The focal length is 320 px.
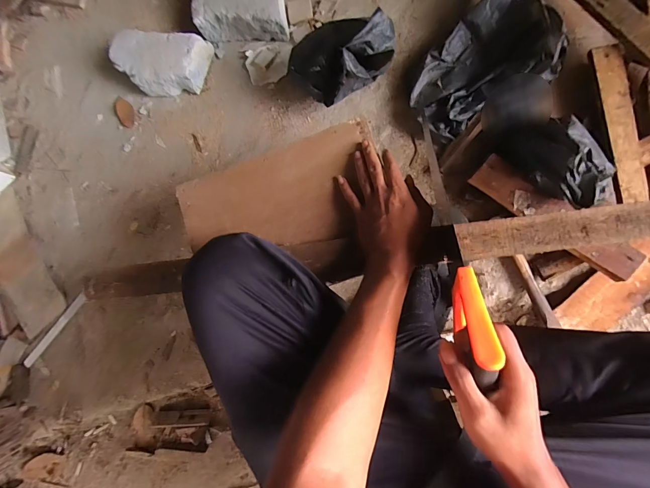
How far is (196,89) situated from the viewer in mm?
727

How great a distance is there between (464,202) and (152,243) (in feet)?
2.307

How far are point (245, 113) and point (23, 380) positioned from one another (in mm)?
823

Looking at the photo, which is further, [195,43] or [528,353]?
[195,43]

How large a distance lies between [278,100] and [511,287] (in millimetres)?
633

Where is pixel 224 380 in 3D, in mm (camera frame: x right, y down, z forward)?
(-101, 137, 319)

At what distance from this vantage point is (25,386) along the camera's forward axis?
75.7 centimetres

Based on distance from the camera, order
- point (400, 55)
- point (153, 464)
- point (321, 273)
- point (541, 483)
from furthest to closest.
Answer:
point (153, 464), point (400, 55), point (321, 273), point (541, 483)

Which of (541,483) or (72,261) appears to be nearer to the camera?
(541,483)

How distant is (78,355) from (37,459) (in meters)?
0.308

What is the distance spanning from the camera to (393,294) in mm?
340

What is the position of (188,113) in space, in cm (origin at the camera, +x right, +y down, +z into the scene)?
(-32.3, -30.7, 74.5)

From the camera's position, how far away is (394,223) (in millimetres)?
393

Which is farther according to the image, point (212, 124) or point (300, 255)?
point (212, 124)

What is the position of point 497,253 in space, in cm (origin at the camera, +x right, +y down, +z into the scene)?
(22.5, 1.2, 41.1)

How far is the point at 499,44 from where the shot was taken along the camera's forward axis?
604mm

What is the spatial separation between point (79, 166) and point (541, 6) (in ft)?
3.444

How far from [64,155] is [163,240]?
0.346 meters

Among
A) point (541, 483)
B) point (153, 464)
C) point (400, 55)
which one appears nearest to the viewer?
point (541, 483)

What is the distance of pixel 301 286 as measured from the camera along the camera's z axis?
0.362m

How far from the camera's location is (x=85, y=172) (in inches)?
30.69

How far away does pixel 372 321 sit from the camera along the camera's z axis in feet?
1.024

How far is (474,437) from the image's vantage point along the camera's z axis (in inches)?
10.87
